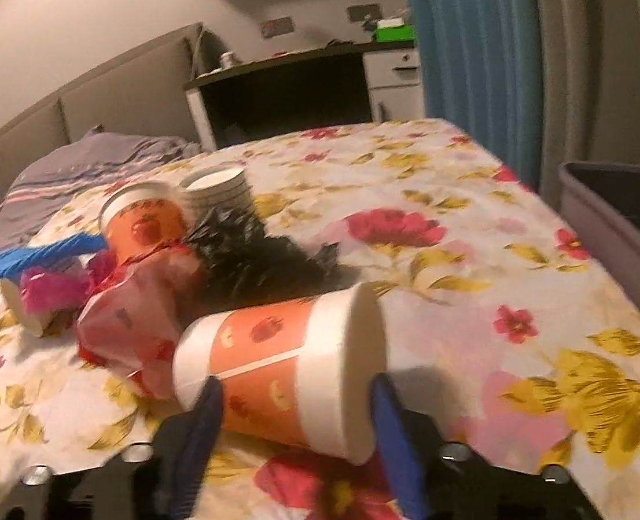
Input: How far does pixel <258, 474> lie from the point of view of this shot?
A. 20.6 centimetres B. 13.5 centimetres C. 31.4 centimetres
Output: B. 13.5 centimetres
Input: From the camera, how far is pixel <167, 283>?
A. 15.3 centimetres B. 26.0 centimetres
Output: A. 15.3 centimetres
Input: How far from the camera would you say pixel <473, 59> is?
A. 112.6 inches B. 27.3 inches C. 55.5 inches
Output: B. 27.3 inches
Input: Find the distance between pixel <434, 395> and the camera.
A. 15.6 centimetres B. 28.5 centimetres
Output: A. 15.6 centimetres
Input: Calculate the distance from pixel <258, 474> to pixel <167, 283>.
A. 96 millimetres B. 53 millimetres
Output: A. 96 millimetres
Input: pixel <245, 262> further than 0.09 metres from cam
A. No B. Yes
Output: B. Yes
